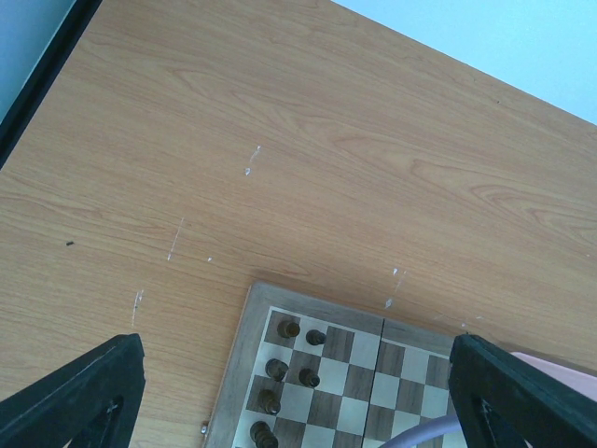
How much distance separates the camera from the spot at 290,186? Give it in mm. Maybe 419 mm.
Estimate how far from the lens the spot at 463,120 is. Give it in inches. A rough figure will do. Estimated at 20 in.
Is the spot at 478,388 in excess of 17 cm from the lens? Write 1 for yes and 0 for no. 0
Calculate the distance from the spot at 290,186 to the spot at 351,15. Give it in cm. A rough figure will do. Roughly 28 cm.
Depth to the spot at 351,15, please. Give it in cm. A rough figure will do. Depth: 50 cm.
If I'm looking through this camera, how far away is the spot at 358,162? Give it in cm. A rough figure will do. 45 cm, roughly.
